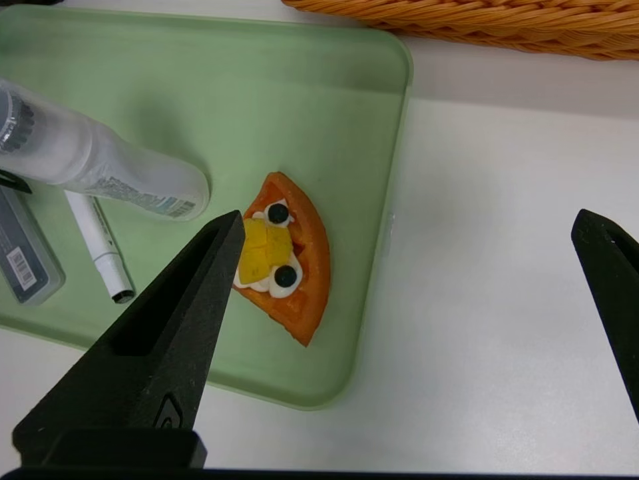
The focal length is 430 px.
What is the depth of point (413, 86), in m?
0.314
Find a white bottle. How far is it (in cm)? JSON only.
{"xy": [15, 132], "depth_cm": 18.5}
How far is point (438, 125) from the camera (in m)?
0.306
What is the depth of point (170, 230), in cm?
33.1
